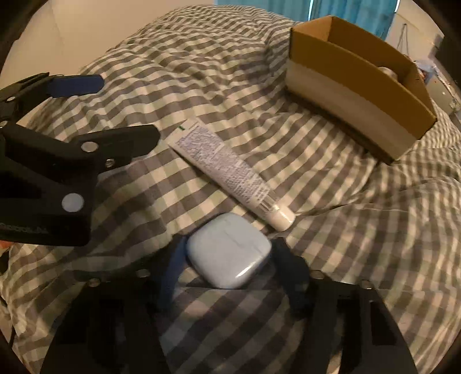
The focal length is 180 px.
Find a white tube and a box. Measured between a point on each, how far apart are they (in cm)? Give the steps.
White tube: at (192, 140), depth ≈ 12.8 cm
Box: at (335, 60), depth ≈ 11.7 cm
Offset in the image plane ≈ 16.3 cm
Depth offset = 12.8 - 11.7 = 1.1 cm
Straight-line distance = √(offset in the image plane² + depth offset²) = √(16.3² + 1.1²) = 16.3 cm
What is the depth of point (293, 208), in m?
0.147
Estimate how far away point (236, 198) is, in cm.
13.1
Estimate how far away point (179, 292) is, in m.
0.087
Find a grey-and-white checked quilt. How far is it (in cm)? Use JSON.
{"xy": [327, 174], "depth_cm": 15.4}
